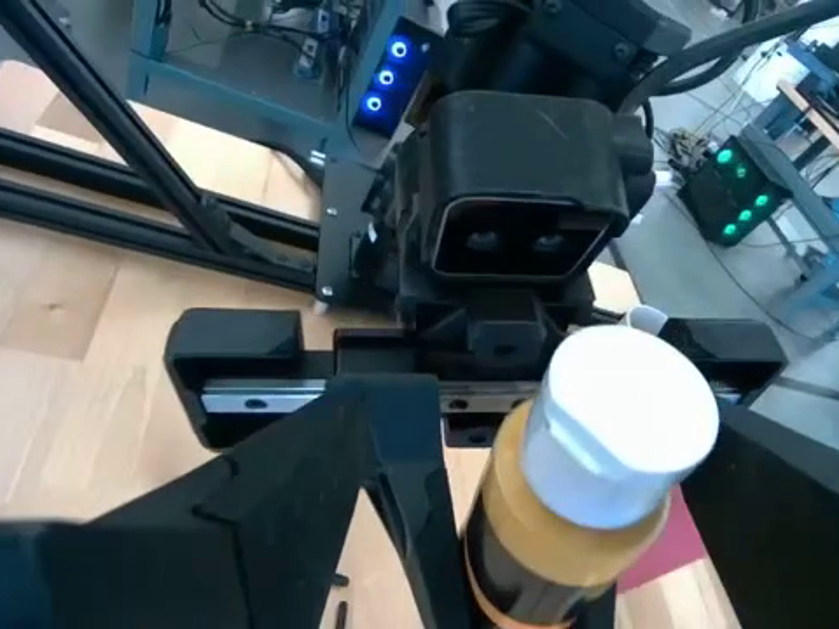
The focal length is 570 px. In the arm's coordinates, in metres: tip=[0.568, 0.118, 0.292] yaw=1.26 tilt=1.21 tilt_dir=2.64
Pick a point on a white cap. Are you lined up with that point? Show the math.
White cap: pixel (623, 428)
Going straight down, the gripper lands at: (428, 506)
Gap right in the image ≈ -0.001 m
Gap up in the image ≈ -0.020 m (measured parallel to the ground, though from here the point appears above the landing spot)
Image right, in the arm's axes = (cos(yaw), sin(yaw)) = (cos(1.26), sin(1.26)) = (0.306, 0.952)
Image up, in the arm's axes = (-sin(yaw), cos(yaw)) = (-0.952, 0.306)
Move = gap right × image right + gap up × image up = -0.001 × (0.306, 0.952) + (-0.020) × (-0.952, 0.306) = (0.019, -0.007) m
Target = tip + move = (0.568, 0.118) + (0.019, -0.007) = (0.587, 0.111) m
Length of the move = √(0.019² + (-0.007)²) = 0.02025 m
Lined up (within 0.02 m)? 0.02025 ≥ 0.02, so no
